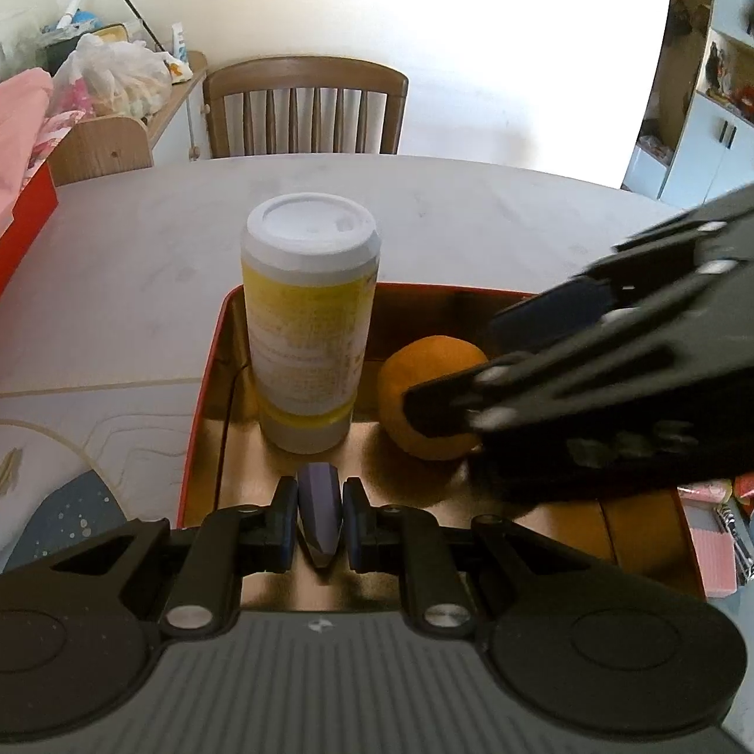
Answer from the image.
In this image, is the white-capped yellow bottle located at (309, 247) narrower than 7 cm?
Yes
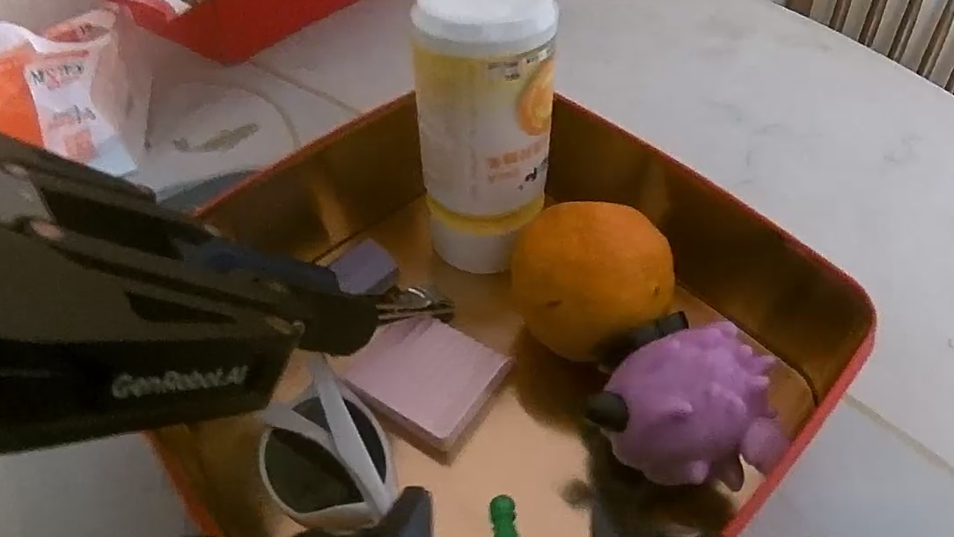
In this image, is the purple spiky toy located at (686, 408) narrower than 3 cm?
No
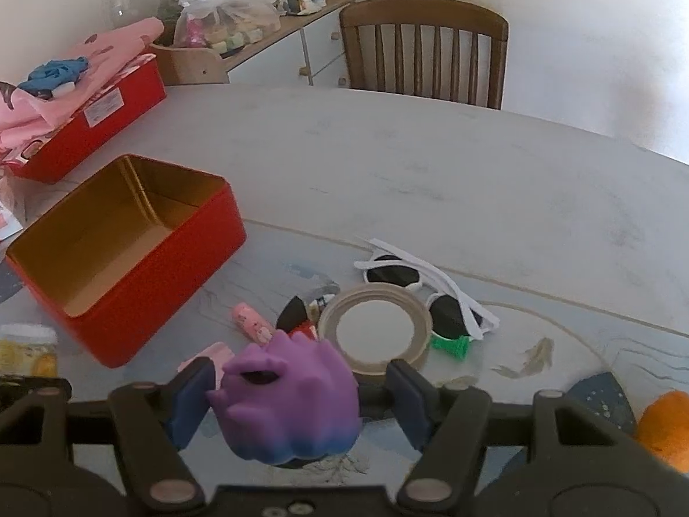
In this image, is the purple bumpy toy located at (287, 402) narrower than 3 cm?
No
